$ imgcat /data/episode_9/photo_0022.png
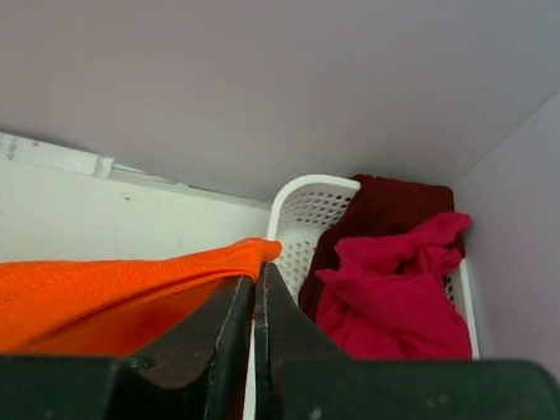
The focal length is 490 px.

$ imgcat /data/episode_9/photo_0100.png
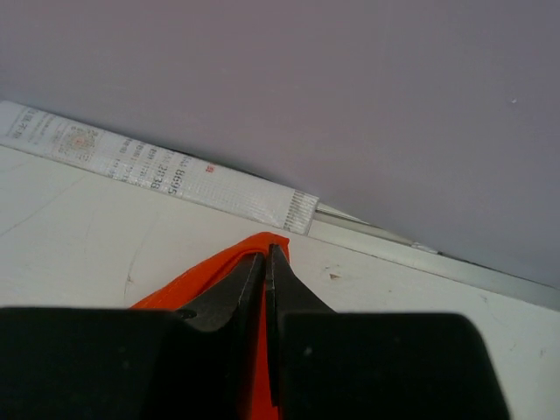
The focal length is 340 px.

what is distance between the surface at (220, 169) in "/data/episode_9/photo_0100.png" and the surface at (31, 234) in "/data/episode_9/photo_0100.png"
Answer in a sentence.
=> The estimated distance from the surface at (31, 234) in "/data/episode_9/photo_0100.png" to the surface at (220, 169) in "/data/episode_9/photo_0100.png" is 141 millimetres.
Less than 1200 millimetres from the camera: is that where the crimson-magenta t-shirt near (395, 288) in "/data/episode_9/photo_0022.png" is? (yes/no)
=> yes
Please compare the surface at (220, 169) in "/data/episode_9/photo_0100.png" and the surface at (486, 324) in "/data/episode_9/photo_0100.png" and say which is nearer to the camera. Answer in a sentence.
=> Looking at the surface at (220, 169) in "/data/episode_9/photo_0100.png" and the surface at (486, 324) in "/data/episode_9/photo_0100.png", the camera sits closer to the surface at (486, 324) in "/data/episode_9/photo_0100.png".
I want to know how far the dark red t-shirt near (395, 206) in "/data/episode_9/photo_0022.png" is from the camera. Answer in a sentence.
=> Along the camera's viewing axis, the dark red t-shirt near (395, 206) in "/data/episode_9/photo_0022.png" is 571 millimetres out.
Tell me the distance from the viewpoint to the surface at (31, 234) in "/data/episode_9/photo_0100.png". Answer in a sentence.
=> Seen from the camera, the surface at (31, 234) in "/data/episode_9/photo_0100.png" lies at a depth of 238 millimetres.
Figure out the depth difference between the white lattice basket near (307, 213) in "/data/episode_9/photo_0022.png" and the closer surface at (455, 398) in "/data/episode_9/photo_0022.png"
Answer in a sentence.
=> With the surface at (455, 398) in "/data/episode_9/photo_0022.png" set to zero depth, the white lattice basket near (307, 213) in "/data/episode_9/photo_0022.png" sits at 568 millimetres.
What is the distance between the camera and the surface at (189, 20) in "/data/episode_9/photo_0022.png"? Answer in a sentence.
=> The depth of the surface at (189, 20) in "/data/episode_9/photo_0022.png" is 439 millimetres.
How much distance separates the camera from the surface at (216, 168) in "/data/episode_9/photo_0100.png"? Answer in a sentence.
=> The surface at (216, 168) in "/data/episode_9/photo_0100.png" is at a depth of 274 millimetres.
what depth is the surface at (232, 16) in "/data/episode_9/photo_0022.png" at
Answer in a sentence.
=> From where the picture was taken, the surface at (232, 16) in "/data/episode_9/photo_0022.png" is about 434 millimetres away.
